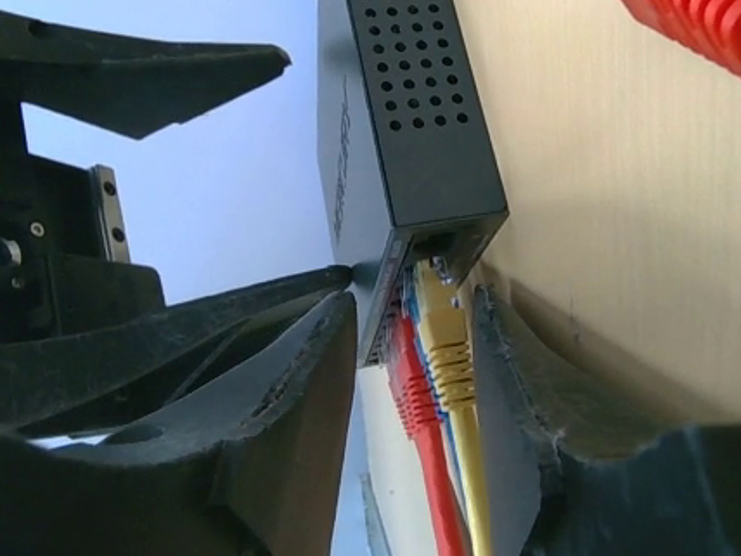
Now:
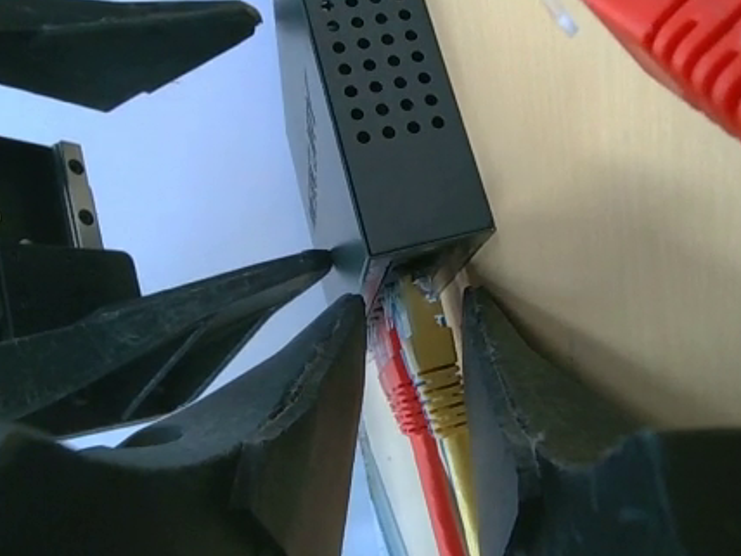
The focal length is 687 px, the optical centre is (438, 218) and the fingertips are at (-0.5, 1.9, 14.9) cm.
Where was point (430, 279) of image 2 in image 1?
[446, 265]
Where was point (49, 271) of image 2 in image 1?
[87, 281]
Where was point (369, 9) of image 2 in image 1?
[407, 19]
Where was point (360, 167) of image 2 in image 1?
[391, 150]
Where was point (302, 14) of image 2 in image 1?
[346, 28]
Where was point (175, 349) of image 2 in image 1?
[212, 349]
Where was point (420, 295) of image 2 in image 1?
[437, 278]
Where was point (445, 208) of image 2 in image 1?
[465, 190]
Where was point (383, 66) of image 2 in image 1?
[416, 67]
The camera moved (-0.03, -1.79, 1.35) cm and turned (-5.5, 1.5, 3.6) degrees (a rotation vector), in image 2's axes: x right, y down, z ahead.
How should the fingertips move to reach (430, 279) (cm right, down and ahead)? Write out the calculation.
Same point in image 1: (446, 265)
Lens distortion: small
Corrected for the turn = (446, 265) rotated by (5.5, -1.5, -3.6) degrees = (429, 199)
Shift in y = 199 - 279 = -80 px
Pixels from centre = 199 - 218 = -19 px
Depth = (focal length × move down - pixels from centre × move ahead) / shift = (687 × (-1.79) - (-19) × 1.35) / (-80) = (-1229.73 - (-25.65)) / (-80) = -1204.08 / (-80) = 15.1 cm
Right of the camera = (x - centre x) × depth / focal length = (430 - 438) × 15.1 / 687 = -0.2 cm
Down from the camera = (y - centre y) × depth / focal length = (279 - 218) × 15.1 / 687 = 1.3 cm
From the fingertips = (right, down, depth) - fingertips = (-0.2, 1.3, 15.1) - (-0.5, 1.9, 14.9) = (0.3, -0.6, 0.2) cm
Between the fingers? yes
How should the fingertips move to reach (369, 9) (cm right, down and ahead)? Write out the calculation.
Same point in image 1: (407, 19)
Lens distortion: small
Corrected for the turn = (407, 19) rotated by (5.5, -1.5, -3.6) degrees = (373, -52)
Shift in y = -52 - 9 = -61 px
Pixels from centre = -52 - 218 = -270 px
Depth = (focal length × move down - pixels from centre × move ahead) / shift = (687 × (-1.79) - (-270) × 1.35) / (-61) = (-1229.73 - (-364.5)) / (-61) = -865.23 / (-61) = 14.2 cm
Right of the camera = (x - centre x) × depth / focal length = (369 - 438) × 14.2 / 687 = -1.4 cm
Down from the camera = (y - centre y) × depth / focal length = (9 - 218) × 14.2 / 687 = -4.3 cm
From the fingertips = (right, down, depth) - fingertips = (-1.4, -4.3, 14.2) - (-0.5, 1.9, 14.9) = (-0.9, -6.2, -0.7) cm
Between the fingers? no
